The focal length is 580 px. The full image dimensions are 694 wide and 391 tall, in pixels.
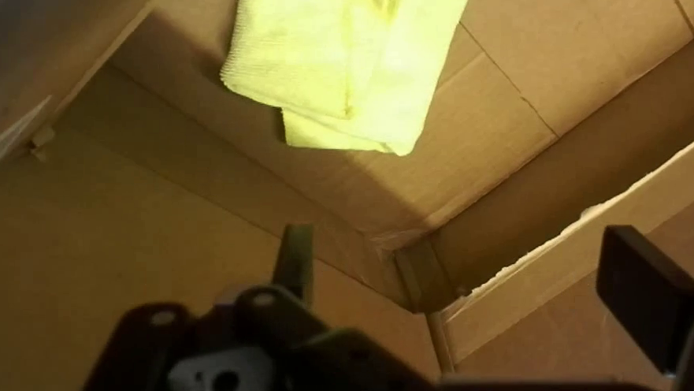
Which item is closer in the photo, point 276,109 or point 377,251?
point 276,109

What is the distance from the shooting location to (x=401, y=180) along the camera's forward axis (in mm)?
475

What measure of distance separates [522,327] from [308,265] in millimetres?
293

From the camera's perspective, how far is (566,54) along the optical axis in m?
0.43

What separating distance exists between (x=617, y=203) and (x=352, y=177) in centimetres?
19.5

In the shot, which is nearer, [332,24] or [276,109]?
[332,24]

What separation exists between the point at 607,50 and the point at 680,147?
91 mm

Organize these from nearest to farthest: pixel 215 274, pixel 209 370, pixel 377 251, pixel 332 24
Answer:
1. pixel 209 370
2. pixel 215 274
3. pixel 332 24
4. pixel 377 251

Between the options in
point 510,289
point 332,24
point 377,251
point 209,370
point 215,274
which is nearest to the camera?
point 209,370

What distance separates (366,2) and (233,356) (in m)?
0.29

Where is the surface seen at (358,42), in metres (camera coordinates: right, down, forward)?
(0.008, -0.100, 0.370)

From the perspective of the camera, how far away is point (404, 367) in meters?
0.09

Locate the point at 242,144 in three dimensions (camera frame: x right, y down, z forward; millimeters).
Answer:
(-77, -38, 427)

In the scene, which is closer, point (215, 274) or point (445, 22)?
point (215, 274)

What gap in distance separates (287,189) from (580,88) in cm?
24.5

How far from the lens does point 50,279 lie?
8.71 inches

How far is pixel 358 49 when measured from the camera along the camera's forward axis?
0.37 m

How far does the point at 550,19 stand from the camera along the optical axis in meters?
0.41

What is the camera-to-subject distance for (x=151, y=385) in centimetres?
9.3

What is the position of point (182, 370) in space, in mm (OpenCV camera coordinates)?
(-30, 32, 108)

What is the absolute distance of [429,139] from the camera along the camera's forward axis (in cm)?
45.3

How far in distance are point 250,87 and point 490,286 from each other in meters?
0.22

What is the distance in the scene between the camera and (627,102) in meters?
0.45
